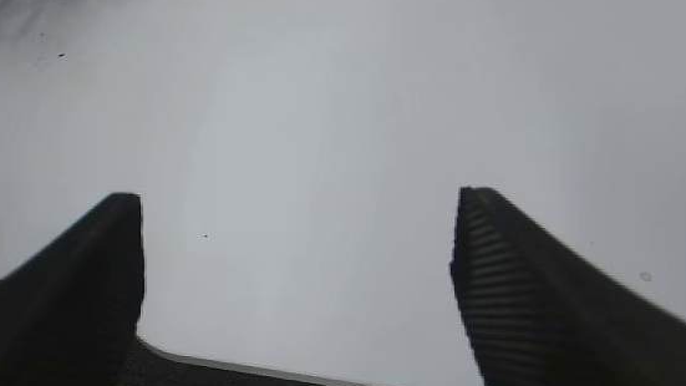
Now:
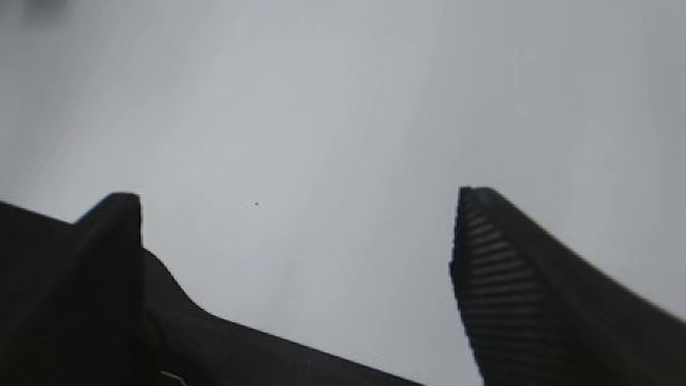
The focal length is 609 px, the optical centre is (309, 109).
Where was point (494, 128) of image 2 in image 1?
[428, 138]
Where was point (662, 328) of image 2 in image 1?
on the gripper
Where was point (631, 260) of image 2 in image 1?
[580, 237]
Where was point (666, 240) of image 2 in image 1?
[607, 215]
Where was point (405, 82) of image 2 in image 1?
[338, 109]
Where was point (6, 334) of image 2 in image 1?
on the gripper
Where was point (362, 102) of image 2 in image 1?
[301, 131]
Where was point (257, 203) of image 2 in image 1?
[208, 235]
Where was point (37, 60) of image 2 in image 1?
out of view
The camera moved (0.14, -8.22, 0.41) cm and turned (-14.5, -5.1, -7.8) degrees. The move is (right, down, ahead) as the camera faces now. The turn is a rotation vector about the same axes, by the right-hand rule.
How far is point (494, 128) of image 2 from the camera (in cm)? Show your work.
Same point in image 1: (428, 138)
Lens distortion: small
Without the rotation = (428, 138) rotated by (14.5, 5.1, 7.8) degrees = (494, 2)
Parallax in y = 2 − 128 = -126 px
Pixels from centre = 2 − 109 = -107 px
Depth = (focal length × move down − pixels from centre × move ahead) ÷ parallax = (609 × (-8.22) − (-107) × 0.41) ÷ (-126) = (-5005.98 − (-43.87)) ÷ (-126) = -4962.11 ÷ (-126) = 39.4 cm
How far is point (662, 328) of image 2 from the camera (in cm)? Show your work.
Same point in image 1: it moves with the camera, so can't triangulate
Estimated depth ≈ 7.3 cm
